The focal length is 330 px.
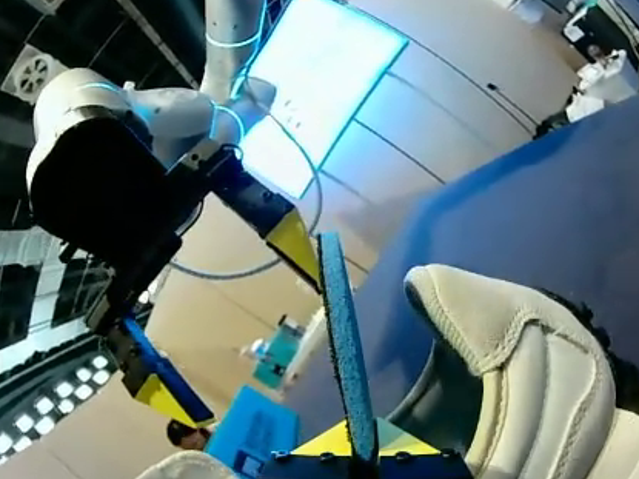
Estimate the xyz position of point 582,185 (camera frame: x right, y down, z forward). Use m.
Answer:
(0.236, -0.062, 0.225)

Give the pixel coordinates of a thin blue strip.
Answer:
(347, 351)

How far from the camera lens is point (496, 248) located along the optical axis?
31.9cm

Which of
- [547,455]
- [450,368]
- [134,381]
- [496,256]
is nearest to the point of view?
[547,455]

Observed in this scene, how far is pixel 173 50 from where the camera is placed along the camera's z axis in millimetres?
4533

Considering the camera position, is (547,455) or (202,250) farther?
(202,250)

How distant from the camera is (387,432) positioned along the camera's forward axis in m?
0.09

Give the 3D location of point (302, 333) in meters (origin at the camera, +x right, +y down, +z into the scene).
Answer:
(-0.105, 0.539, 1.834)

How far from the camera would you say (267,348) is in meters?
1.80

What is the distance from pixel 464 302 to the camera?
8.3 cm

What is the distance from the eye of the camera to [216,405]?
2.50 metres

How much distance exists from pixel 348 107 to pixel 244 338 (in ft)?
5.99

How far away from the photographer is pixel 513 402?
0.220 feet

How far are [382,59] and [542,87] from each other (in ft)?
5.02

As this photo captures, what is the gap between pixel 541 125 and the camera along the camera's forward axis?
6.277 feet

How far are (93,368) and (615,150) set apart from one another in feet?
25.00

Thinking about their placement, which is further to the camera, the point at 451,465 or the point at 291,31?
the point at 291,31

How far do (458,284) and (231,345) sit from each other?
2.61 metres
